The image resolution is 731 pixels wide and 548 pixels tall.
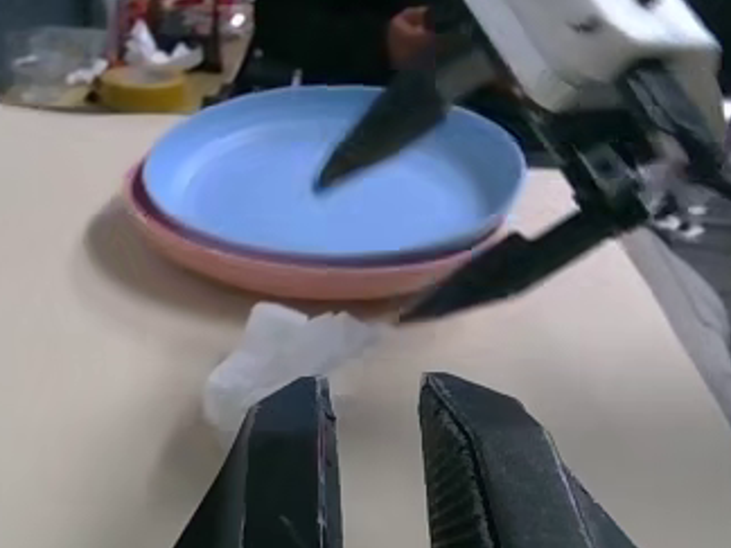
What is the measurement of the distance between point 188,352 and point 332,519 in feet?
0.960

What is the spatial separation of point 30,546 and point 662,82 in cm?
21.4

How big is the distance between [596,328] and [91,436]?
226mm

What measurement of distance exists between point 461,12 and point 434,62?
0.074ft

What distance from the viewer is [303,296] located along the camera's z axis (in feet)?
1.257

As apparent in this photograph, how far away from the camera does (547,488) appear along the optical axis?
0.073 metres

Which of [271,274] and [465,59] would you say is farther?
[271,274]

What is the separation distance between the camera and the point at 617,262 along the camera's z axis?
46.3cm

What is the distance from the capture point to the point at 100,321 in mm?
370

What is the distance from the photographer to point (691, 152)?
0.755 ft

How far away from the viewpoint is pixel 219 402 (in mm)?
298

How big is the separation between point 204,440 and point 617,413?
0.521 ft

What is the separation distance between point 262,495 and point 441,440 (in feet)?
0.073

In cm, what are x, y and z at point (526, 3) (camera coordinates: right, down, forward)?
(4.1, -6.9, 23.7)

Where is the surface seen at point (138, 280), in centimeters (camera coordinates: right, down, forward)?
(-10.4, 0.3, 40.2)

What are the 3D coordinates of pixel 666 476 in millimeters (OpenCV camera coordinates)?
(106, 72, 319)

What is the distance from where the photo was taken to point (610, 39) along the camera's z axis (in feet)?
0.731

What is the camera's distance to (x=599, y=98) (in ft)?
0.783

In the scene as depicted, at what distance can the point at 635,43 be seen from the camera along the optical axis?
0.726 feet
